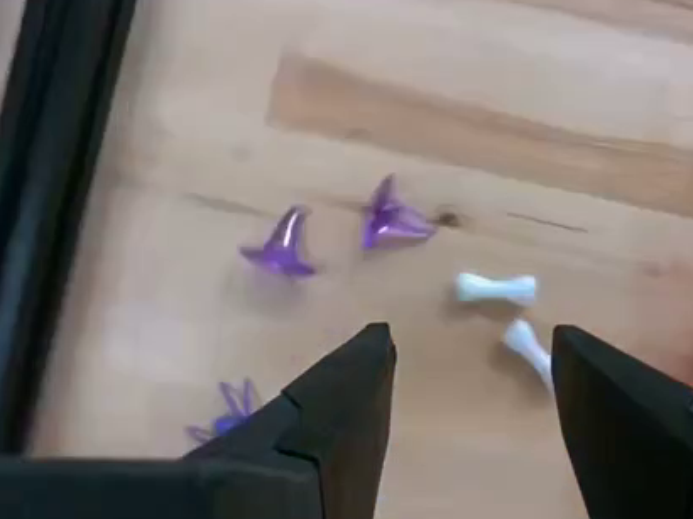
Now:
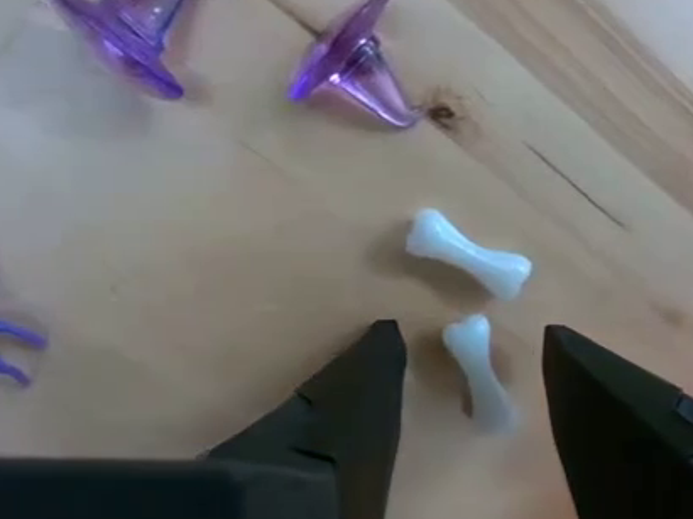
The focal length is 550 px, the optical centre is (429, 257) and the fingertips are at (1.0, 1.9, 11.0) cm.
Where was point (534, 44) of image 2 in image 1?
[482, 158]
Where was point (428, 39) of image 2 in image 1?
[423, 185]
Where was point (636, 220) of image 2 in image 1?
[592, 224]
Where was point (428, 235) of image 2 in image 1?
[467, 287]
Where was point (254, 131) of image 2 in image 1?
[354, 273]
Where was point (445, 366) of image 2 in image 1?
[513, 359]
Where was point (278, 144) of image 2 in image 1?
[368, 274]
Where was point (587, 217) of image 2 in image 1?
[559, 236]
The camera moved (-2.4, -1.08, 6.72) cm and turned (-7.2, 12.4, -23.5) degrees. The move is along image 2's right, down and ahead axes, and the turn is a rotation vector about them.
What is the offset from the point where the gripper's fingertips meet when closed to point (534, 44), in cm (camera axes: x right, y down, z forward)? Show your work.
Match in image 1: (482, 158)
Lens distortion: small
Corrected for the turn = (482, 158) rotated by (7.2, -12.4, 23.5) degrees = (416, 93)
Disparity in x = 416 - 534 = -118 px
Pixels from centre = 416 - 429 = -13 px
Depth = (focal length · move right - pixels from centre · move ahead) / disparity = (550 · (-2.4) - (-13) · 6.72) / (-118) = (-1320 - (-87.36)) / (-118) = -1232.64 / (-118) = 10.4 cm
Right of the camera = (x - centre x) · depth / focal length = (534 - 429) · 10.4 / 550 = 2.0 cm
Down from the camera = (y - centre y) · depth / focal length = (44 - 257) · 10.4 / 550 = -4.0 cm
From the fingertips = (right, down, depth) - fingertips = (2.0, -4.0, 10.4) - (1.0, 1.9, 11.0) = (1.0, -5.9, -0.6) cm
Between the fingers? no
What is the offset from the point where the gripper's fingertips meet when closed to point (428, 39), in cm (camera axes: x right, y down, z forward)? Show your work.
Match in image 1: (423, 185)
Lens distortion: small
Corrected for the turn = (423, 185) rotated by (7.2, -12.4, 23.5) degrees = (349, 92)
Disparity in x = 349 - 428 = -79 px
Pixels from centre = 349 - 429 = -80 px
Depth = (focal length · move right - pixels from centre · move ahead) / disparity = (550 · (-2.4) - (-80) · 6.72) / (-79) = (-1320 - (-537.6)) / (-79) = -782.4 / (-79) = 9.9 cm
Right of the camera = (x - centre x) · depth / focal length = (428 - 429) · 9.9 / 550 = 0.0 cm
Down from the camera = (y - centre y) · depth / focal length = (39 - 257) · 9.9 / 550 = -3.9 cm
From the fingertips = (right, down, depth) - fingertips = (0.0, -3.9, 9.9) - (1.0, 1.9, 11.0) = (-1.0, -5.8, -1.1) cm
Between the fingers? no
